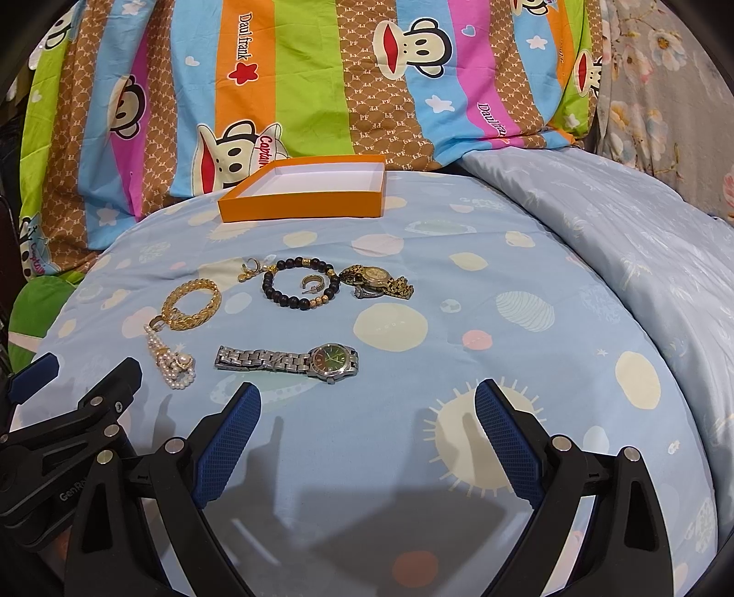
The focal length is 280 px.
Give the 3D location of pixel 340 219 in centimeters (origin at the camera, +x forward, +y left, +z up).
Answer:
(30.6, 3.1, 10.0)

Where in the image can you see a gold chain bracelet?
[193, 304]

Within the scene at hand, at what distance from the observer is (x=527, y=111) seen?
51.4cm

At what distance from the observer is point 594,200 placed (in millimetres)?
306

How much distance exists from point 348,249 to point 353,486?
19.7cm

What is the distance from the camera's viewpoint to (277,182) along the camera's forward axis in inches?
16.54

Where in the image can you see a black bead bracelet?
(301, 281)

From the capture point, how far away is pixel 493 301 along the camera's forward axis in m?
0.199

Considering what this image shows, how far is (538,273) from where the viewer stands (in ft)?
0.739

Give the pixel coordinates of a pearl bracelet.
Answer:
(173, 363)

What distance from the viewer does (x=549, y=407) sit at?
0.430 ft

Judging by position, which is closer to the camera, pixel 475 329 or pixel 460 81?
pixel 475 329

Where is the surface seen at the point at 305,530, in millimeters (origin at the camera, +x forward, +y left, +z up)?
(96, 28, -99)

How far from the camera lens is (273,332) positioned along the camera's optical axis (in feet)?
0.606

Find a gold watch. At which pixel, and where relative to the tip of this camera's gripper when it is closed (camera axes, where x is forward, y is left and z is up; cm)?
[379,280], offset (8.3, -0.7, 5.8)

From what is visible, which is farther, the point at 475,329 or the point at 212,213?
the point at 212,213

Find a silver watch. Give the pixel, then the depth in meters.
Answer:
[289, 361], 0.163 meters

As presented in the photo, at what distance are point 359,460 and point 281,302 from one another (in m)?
0.126

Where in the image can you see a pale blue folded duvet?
(620, 239)

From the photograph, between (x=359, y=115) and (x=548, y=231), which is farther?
(x=359, y=115)

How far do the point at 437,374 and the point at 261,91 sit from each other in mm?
624

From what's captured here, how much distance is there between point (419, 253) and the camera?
0.819 feet

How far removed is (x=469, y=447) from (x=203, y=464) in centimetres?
11.7
